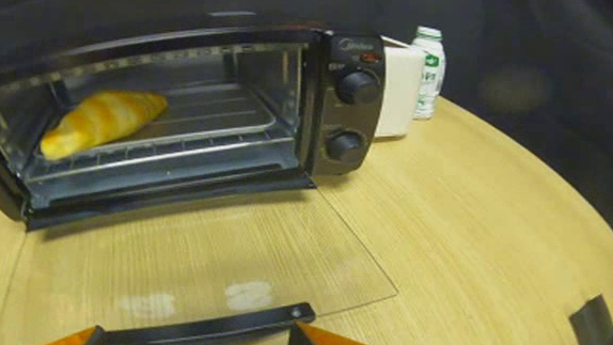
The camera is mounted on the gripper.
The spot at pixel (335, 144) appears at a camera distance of 0.30m.
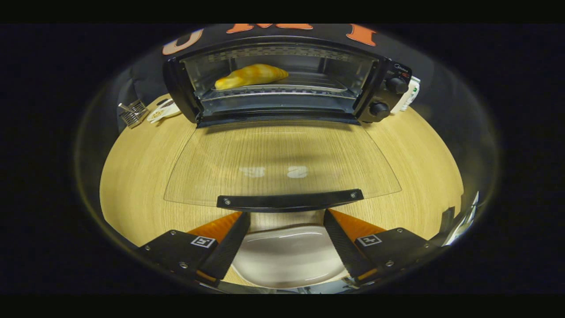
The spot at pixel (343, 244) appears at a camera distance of 0.07m.
